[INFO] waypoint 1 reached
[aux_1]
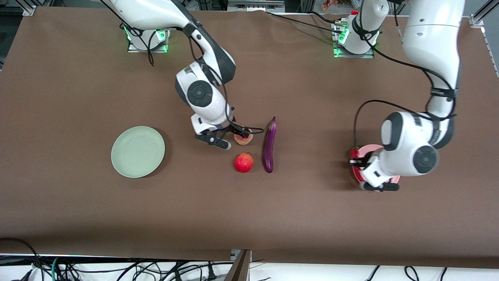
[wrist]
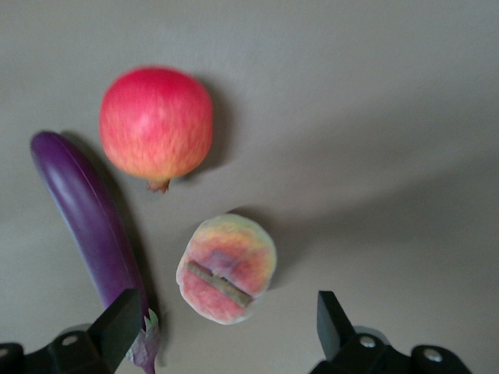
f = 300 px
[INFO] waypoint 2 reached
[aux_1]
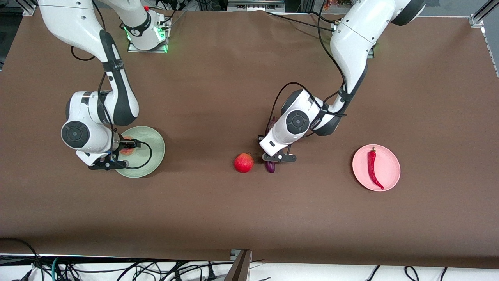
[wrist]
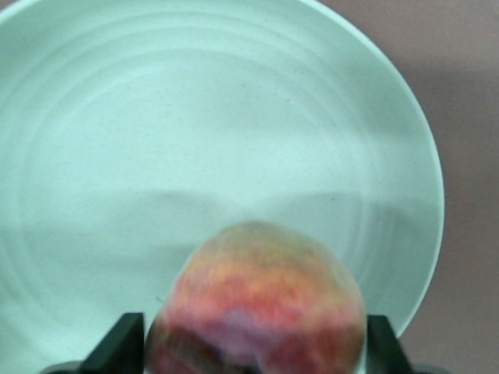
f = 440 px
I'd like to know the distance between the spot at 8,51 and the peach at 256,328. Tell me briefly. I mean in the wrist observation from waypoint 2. About 5.2 in apart.
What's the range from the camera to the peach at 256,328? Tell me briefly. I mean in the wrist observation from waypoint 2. It's about 5.1 in away.
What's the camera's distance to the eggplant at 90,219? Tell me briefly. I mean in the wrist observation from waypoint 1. 9.3 in, roughly.
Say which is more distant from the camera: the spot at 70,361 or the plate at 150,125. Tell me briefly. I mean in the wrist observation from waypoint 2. Probably the spot at 70,361.
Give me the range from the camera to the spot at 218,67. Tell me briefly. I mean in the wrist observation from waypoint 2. It's 7.2 in away.
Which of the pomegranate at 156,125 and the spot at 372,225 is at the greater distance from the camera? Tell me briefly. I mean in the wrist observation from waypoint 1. The spot at 372,225 is further away.
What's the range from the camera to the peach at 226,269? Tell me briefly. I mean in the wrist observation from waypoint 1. It's about 8.1 in away.
